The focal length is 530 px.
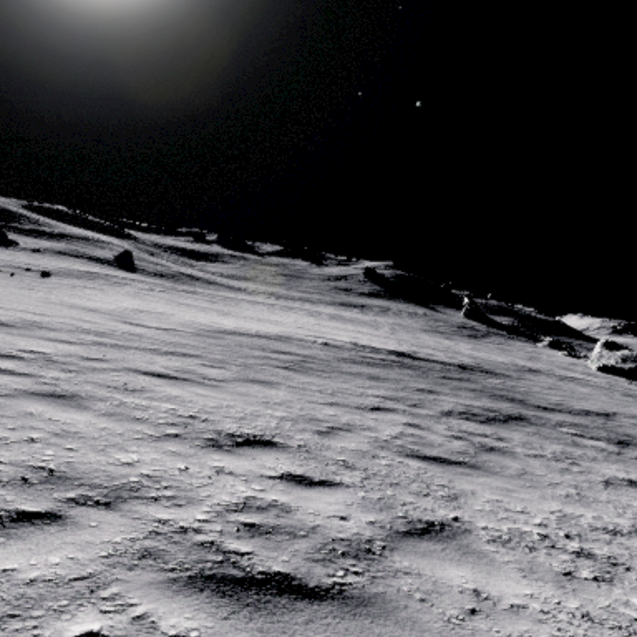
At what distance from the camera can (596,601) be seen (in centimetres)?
335

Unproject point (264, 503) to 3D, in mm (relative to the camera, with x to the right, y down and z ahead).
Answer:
(-403, 1394, 3808)

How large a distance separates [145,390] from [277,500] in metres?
3.52

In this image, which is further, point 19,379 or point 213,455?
point 19,379

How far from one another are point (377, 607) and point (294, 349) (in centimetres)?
1334

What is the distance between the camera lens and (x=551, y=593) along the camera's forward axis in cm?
332

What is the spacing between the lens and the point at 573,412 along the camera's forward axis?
14.4m

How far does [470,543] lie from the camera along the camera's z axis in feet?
12.8

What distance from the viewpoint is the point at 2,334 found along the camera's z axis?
8.79 meters

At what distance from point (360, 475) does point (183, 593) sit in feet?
9.46

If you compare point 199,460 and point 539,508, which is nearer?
point 199,460

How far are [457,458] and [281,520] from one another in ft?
12.2

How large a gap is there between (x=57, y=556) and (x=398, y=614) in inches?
69.8

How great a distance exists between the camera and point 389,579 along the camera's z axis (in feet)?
9.89

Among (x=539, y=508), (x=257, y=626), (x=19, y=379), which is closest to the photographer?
(x=257, y=626)

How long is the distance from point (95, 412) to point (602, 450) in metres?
8.87

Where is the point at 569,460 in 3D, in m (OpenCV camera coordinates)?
(3.89, 2.25, 8.15)

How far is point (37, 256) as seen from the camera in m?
37.6

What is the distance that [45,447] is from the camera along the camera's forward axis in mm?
4016

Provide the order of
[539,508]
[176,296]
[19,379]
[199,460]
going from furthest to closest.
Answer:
[176,296]
[19,379]
[539,508]
[199,460]

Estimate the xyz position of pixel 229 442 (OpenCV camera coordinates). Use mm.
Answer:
(-908, 1287, 5277)

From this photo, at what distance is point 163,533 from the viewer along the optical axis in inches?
117

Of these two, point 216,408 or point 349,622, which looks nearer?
point 349,622
